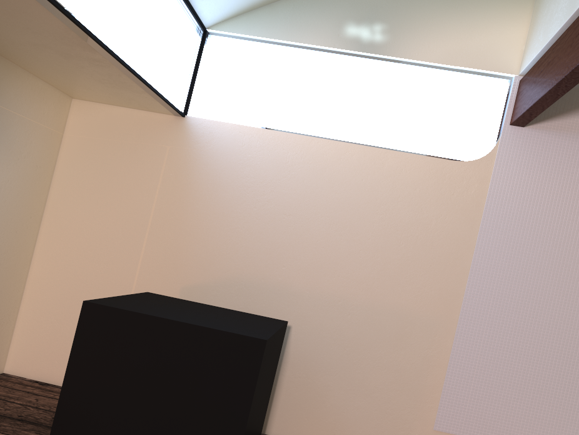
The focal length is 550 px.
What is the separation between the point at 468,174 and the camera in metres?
3.48

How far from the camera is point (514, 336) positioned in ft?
11.0

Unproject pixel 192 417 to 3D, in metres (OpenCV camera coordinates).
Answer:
(-0.43, 0.89, 2.44)

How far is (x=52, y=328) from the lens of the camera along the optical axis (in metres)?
3.70

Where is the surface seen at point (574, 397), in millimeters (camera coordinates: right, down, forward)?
(1724, 1086, 3299)

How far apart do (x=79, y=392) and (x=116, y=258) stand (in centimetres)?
131

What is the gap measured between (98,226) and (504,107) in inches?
108

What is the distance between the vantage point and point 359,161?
357cm

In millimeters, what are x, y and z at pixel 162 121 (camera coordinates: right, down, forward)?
(-853, -644, 3753)

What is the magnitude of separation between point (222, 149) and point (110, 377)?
1712mm

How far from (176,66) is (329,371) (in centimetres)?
216

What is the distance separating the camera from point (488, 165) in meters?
3.47

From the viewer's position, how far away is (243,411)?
2.42 meters

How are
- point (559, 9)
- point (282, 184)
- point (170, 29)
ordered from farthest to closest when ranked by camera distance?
point (282, 184), point (170, 29), point (559, 9)

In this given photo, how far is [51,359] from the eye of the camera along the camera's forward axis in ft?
12.1

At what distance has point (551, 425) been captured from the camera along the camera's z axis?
3306 millimetres

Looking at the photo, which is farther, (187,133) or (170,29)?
(187,133)

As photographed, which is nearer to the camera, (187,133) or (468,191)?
(468,191)

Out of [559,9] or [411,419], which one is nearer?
[559,9]

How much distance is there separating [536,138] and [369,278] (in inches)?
53.1

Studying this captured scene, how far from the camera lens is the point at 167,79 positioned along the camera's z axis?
3452 millimetres

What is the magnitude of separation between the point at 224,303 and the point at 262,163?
942mm

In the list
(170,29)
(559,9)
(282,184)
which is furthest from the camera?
(282,184)
